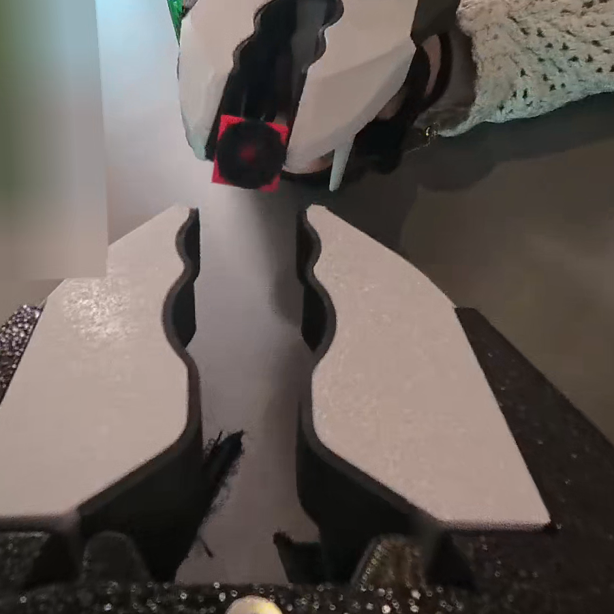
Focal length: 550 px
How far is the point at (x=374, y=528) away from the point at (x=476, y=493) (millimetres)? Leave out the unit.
13
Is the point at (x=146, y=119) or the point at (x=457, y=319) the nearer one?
point at (x=457, y=319)
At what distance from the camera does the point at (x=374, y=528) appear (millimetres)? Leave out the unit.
73
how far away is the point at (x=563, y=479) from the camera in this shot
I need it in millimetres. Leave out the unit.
73
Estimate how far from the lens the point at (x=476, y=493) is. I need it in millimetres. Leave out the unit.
71
